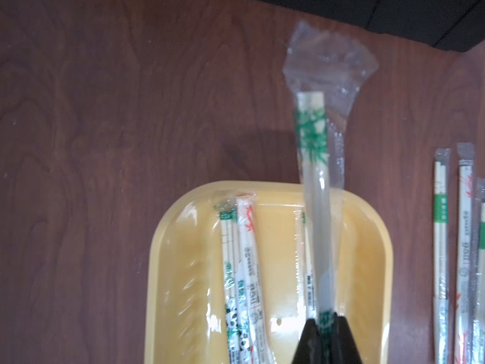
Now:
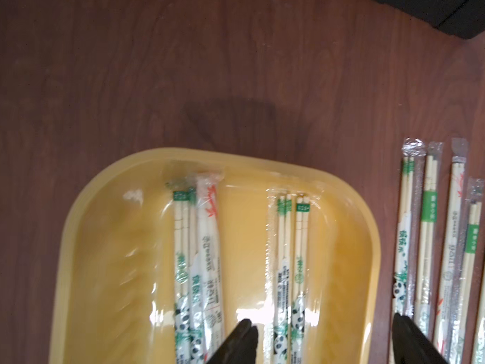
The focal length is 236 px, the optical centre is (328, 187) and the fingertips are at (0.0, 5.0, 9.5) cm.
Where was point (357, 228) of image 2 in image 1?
[372, 234]
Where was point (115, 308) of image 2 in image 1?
[181, 309]
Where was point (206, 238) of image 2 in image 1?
[247, 249]
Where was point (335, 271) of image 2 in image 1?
[357, 272]
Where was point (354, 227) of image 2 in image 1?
[369, 233]
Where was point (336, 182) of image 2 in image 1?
[347, 196]
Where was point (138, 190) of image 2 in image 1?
[193, 214]
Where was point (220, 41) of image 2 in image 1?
[247, 86]
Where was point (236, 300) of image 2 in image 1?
[273, 300]
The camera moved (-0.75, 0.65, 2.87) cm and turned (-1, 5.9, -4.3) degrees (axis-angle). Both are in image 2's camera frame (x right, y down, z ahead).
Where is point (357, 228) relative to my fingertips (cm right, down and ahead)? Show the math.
Match in image 1: (372, 234)
Lens distortion: small
With the camera's turn undone = (372, 234) rotated by (1, -5.9, 4.3) degrees = (344, 231)
Parallax in x = 344 - 357 = -13 px
Pixels from centre = 344 - 328 = 16 px
Depth = (focal length * move right - pixels from centre * move ahead) / parallax = (236 * (-0.75) - 16 * 2.87) / (-13) = (-177 - 45.92) / (-13) = -222.92 / (-13) = 17.1 cm
Right of the camera: about 2.1 cm
Down from the camera: about 2.8 cm
From the fingertips = (right, down, depth) - fingertips = (2.1, 2.8, 17.1) - (0.0, 5.0, 9.5) = (2.1, -2.2, 7.6) cm
Is that point where the fingertips would close? no
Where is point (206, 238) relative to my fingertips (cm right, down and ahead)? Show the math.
Match in image 1: (247, 249)
Lens distortion: small
With the camera's turn undone = (247, 249) rotated by (1, -5.9, 4.3) degrees = (215, 240)
Parallax in x = 215 - 206 = 9 px, too small to triangulate
Estimated depth: about 16.8 cm
Right of the camera: about -8.7 cm
Down from the camera: about 3.4 cm
From the fingertips = (right, down, depth) - fingertips = (-8.7, 3.4, 16.8) - (0.0, 5.0, 9.5) = (-8.7, -1.6, 7.3) cm
Is that point where the fingertips would close? no
